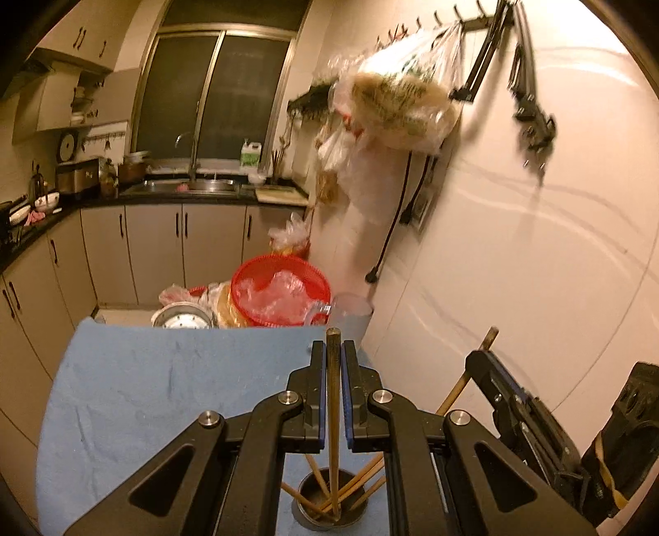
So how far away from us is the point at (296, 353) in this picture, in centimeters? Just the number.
52.9
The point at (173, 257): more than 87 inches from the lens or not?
No
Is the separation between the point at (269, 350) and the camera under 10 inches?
No
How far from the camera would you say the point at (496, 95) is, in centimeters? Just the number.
30.7
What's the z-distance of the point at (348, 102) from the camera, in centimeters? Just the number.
44.6
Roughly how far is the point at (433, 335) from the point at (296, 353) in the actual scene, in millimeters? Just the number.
305
